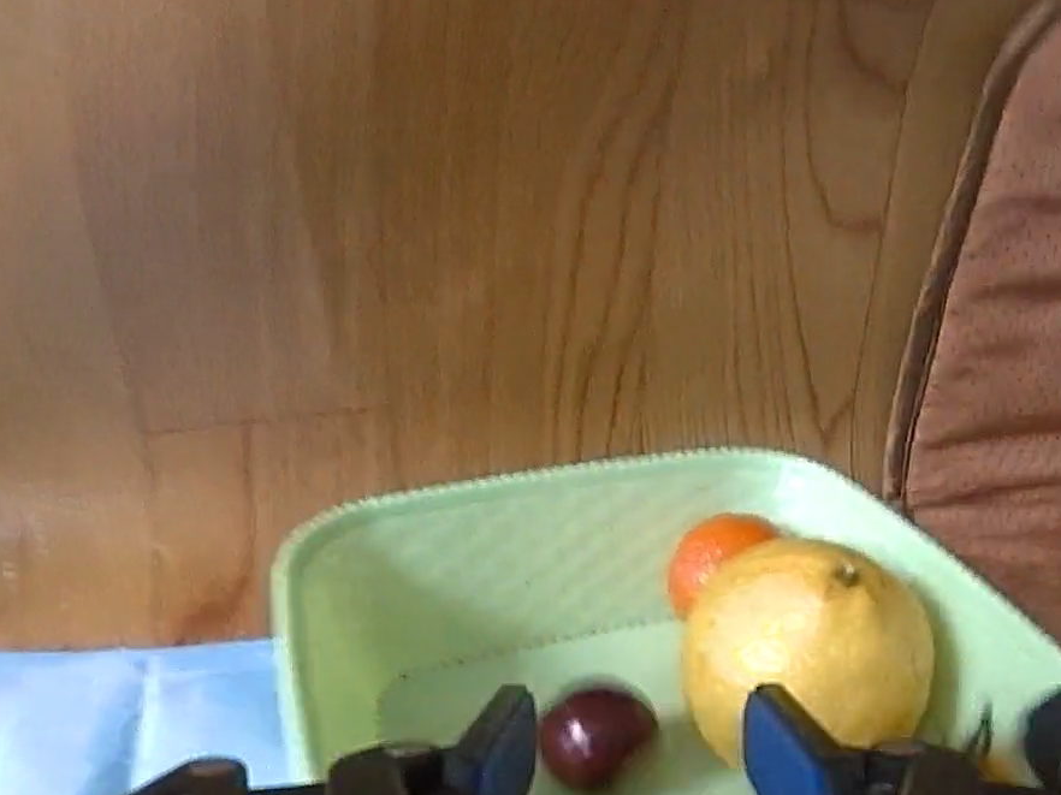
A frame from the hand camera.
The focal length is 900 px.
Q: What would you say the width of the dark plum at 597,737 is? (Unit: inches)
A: 1.2
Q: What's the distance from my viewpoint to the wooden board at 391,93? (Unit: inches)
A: 9.1
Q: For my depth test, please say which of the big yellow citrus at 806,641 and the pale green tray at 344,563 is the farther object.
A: pale green tray
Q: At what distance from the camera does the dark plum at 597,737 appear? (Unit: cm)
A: 21.7
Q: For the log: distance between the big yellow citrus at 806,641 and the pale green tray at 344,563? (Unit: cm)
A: 12.8
